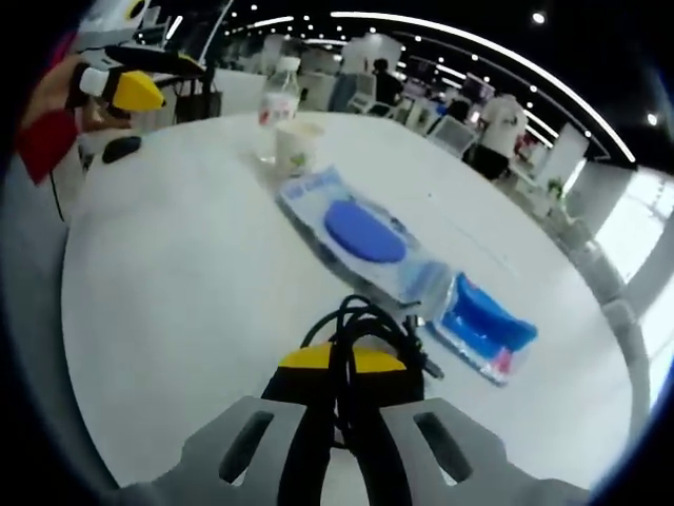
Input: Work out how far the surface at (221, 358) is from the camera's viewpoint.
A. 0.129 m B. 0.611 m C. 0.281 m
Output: A. 0.129 m
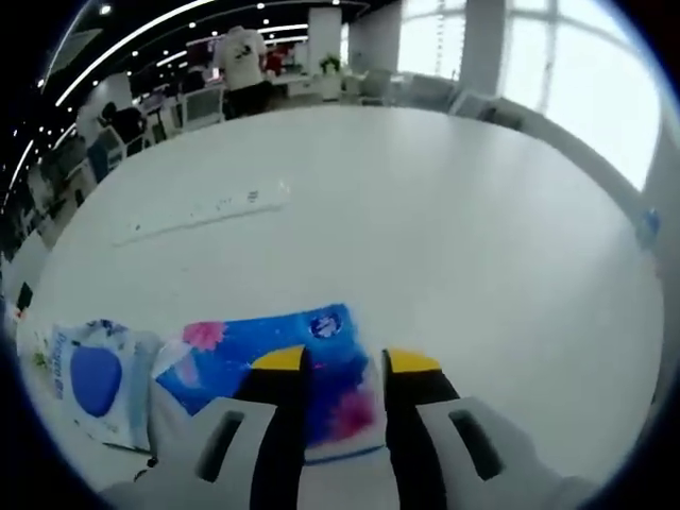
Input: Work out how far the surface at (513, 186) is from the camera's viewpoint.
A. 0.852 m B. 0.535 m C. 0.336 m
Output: C. 0.336 m
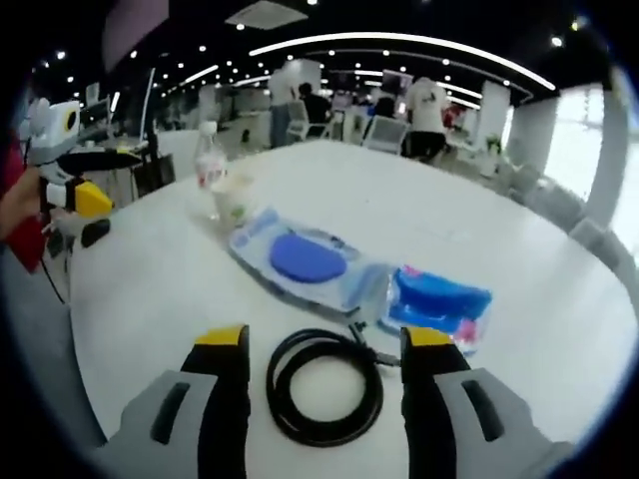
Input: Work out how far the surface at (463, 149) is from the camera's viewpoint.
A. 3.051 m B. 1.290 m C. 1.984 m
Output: C. 1.984 m
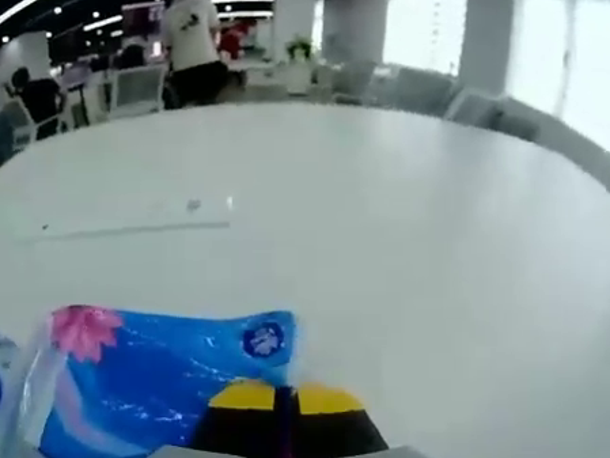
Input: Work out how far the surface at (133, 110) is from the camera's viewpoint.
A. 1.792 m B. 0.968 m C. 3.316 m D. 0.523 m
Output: A. 1.792 m
